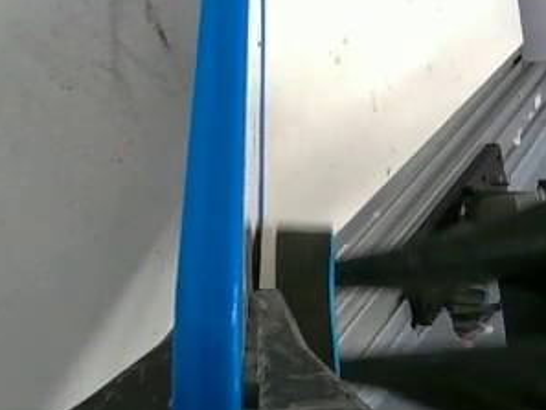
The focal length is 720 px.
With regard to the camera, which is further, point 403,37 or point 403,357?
point 403,37

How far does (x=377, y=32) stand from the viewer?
0.498 meters

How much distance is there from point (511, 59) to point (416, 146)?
250mm

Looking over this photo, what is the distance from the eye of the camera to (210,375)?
0.064 meters

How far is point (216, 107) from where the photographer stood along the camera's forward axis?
7.8cm

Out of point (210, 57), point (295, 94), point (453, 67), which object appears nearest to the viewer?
point (210, 57)

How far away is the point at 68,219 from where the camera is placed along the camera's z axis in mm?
297

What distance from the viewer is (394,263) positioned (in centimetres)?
20.2

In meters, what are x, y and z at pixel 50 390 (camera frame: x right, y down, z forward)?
(-0.090, 0.075, 0.290)

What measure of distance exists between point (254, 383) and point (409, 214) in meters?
0.455

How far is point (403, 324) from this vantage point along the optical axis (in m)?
0.540

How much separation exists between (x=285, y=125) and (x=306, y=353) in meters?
0.317

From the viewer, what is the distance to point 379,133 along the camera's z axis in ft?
1.648

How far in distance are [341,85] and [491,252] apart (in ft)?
0.940

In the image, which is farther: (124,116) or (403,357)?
(124,116)

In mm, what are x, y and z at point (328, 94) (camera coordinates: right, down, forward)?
(34, -68, 450)

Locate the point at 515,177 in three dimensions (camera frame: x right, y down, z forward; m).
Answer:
(0.242, -0.027, 0.721)

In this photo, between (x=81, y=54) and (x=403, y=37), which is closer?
(x=81, y=54)

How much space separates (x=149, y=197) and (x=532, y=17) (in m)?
0.594

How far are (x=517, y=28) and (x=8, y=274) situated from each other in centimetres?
60.2

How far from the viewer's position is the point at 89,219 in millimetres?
305

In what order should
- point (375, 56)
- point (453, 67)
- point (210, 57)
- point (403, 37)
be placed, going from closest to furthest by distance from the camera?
point (210, 57)
point (375, 56)
point (403, 37)
point (453, 67)

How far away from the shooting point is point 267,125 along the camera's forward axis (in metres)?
0.401
